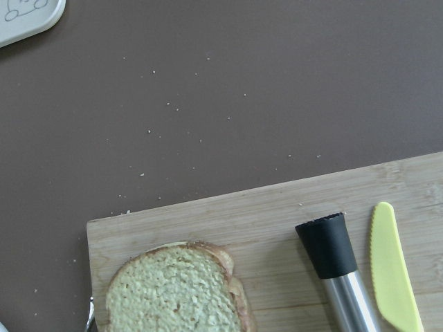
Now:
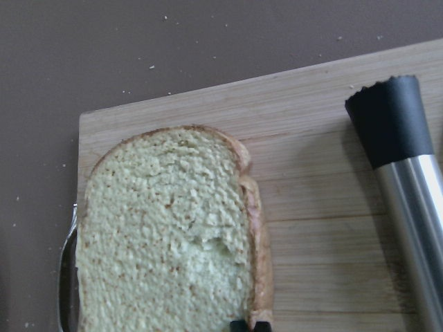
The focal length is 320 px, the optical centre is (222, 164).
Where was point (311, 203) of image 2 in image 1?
[279, 296]
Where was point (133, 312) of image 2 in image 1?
out of view
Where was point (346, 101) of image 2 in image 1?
[296, 226]
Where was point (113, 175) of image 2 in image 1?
[127, 287]
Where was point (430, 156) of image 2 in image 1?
[355, 272]
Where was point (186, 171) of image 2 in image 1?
[186, 282]
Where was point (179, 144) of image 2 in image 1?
[177, 260]
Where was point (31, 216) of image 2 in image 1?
[50, 306]
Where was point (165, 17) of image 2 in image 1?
[149, 131]
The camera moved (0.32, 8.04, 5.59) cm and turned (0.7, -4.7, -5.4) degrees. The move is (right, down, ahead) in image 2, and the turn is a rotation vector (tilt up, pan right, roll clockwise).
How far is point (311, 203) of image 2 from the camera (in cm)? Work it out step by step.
Same point in image 1: (279, 296)
Lens distortion: small
Without the rotation = (279, 296) rotated by (-0.7, 4.7, 5.4) degrees = (294, 309)
Parallax in y = 309 - 203 = 106 px
Pixels from centre = 309 - 164 = 145 px
Depth = (focal length × move down - pixels from centre × move ahead) / parallax = (320 × 8.04 - 145 × 5.59) / 106 = (2572.8 - 810.55) / 106 = 1762.25 / 106 = 16.6 cm
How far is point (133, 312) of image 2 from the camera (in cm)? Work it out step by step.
Same point in image 1: out of view, so can't triangulate
Estimated depth ≈ 16.6 cm
